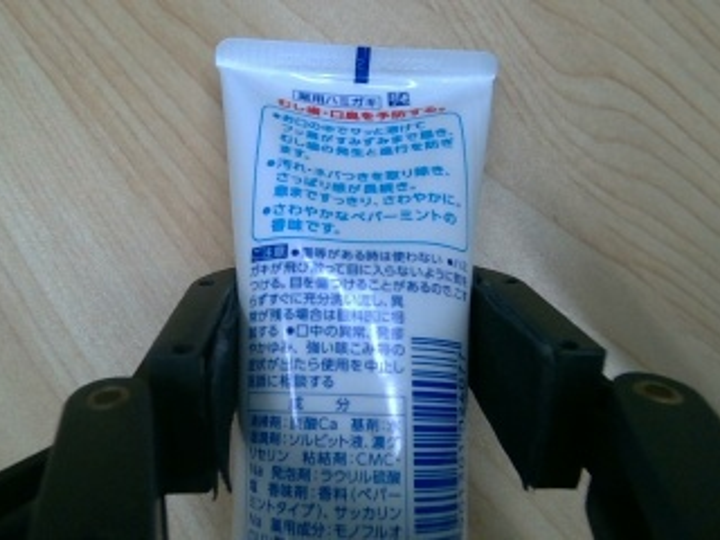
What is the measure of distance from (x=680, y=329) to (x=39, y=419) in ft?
0.477

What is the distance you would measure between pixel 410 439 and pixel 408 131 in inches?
2.02

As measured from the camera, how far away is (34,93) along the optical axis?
10.9cm

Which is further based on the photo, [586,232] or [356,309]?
[586,232]

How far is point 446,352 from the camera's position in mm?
81

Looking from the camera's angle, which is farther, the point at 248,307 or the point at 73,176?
the point at 73,176

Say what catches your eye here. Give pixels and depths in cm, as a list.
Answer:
- white toothpaste tube (356,192): 8.2 cm

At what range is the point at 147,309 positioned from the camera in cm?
10.6

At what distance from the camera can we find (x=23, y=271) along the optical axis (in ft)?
0.342

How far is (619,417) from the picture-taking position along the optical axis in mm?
64

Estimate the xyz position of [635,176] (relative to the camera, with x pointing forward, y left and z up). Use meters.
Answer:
(0.122, -0.065, 0.022)

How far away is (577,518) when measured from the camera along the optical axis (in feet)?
0.350

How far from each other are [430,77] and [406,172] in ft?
0.063

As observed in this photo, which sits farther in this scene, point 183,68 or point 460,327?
point 183,68

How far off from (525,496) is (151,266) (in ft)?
0.318

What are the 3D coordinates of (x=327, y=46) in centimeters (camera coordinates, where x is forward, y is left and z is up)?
(8.9, 0.6, 4.1)

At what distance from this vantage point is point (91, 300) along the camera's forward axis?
105mm

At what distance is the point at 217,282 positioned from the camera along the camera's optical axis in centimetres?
8.6
